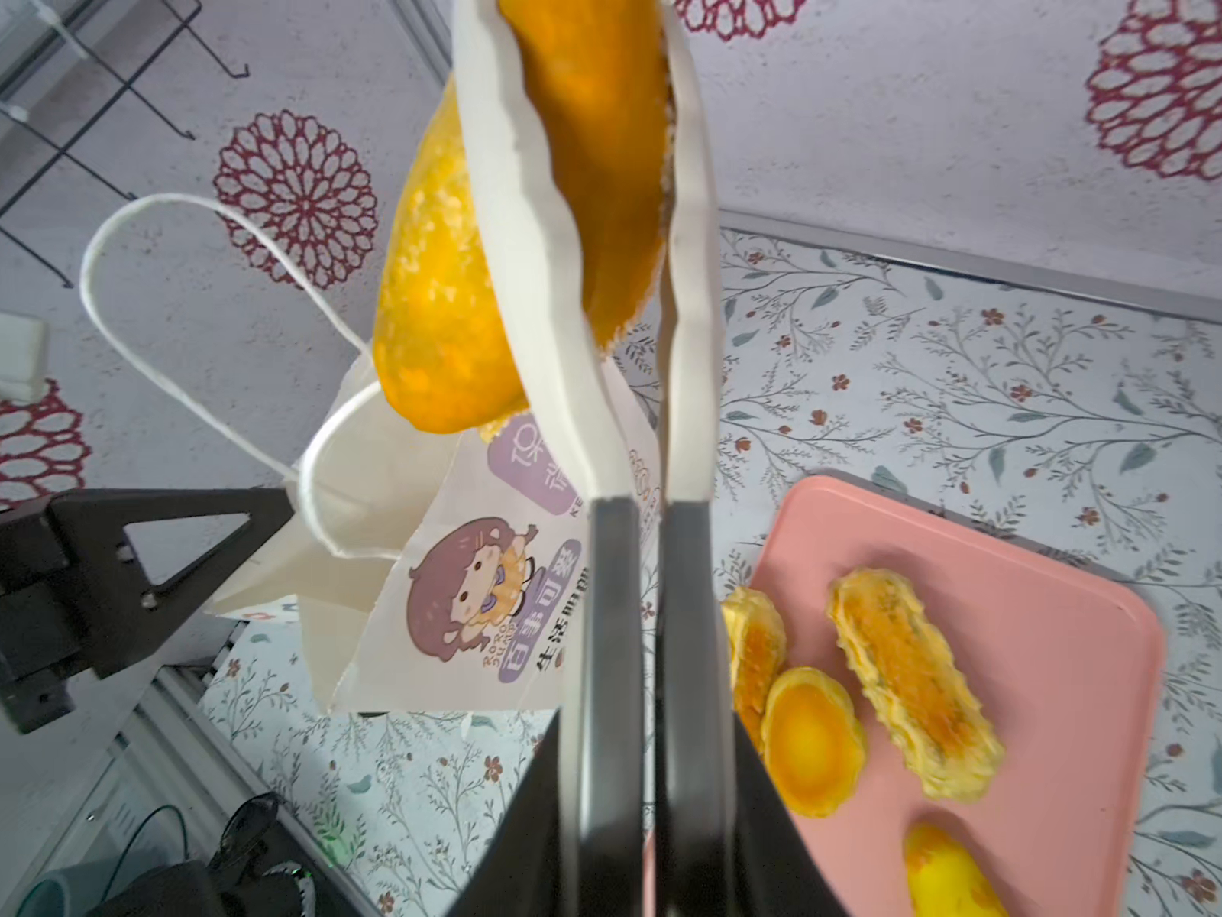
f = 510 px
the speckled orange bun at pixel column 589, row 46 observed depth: 85 millimetres.
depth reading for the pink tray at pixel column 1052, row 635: 371 millimetres.
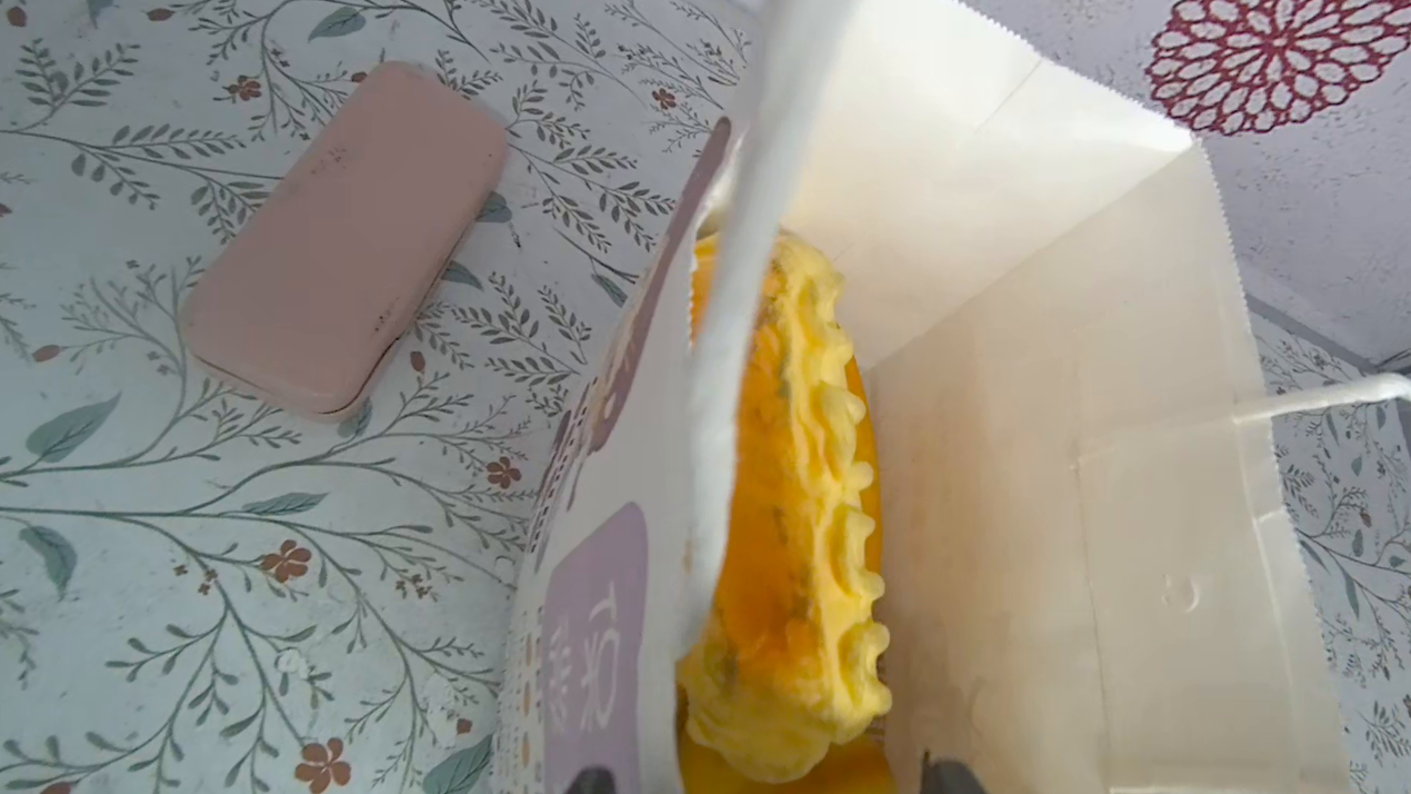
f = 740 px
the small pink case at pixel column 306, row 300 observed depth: 313 millimetres.
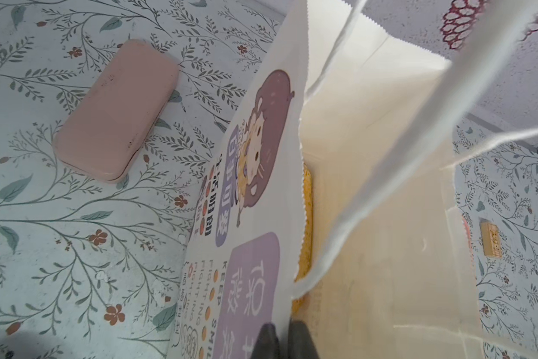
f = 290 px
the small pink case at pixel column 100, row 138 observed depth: 310 millimetres.
